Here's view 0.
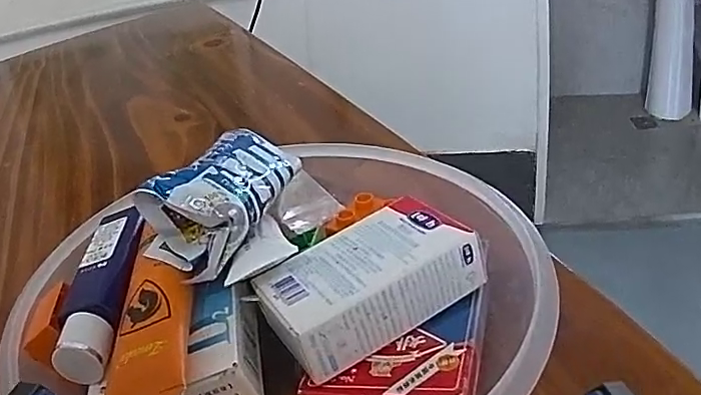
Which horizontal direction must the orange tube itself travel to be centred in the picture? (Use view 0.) right
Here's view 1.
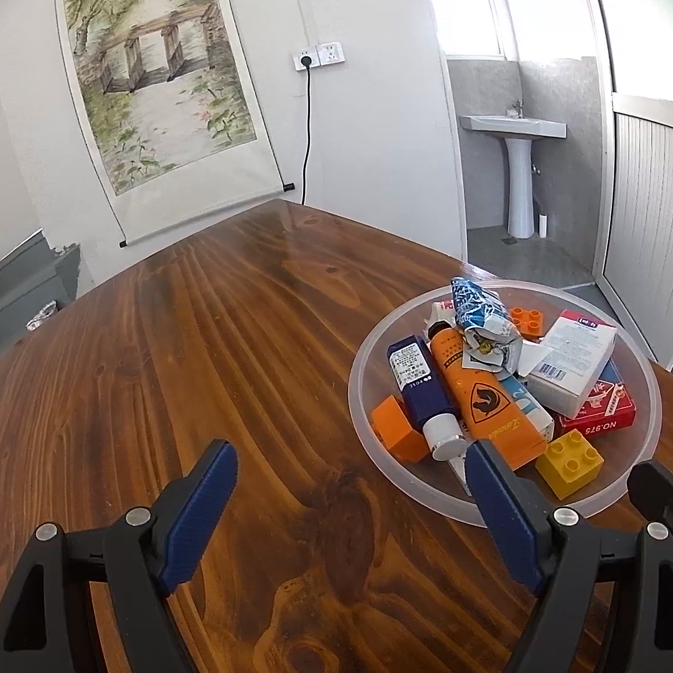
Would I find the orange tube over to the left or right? right
